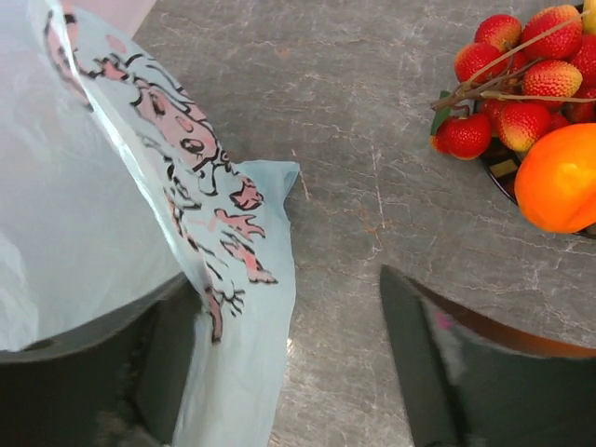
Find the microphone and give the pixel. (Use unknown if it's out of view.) unknown
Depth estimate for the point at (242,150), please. Approximately 17.8 inches.
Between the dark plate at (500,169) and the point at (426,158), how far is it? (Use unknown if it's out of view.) Approximately 2.8 inches.
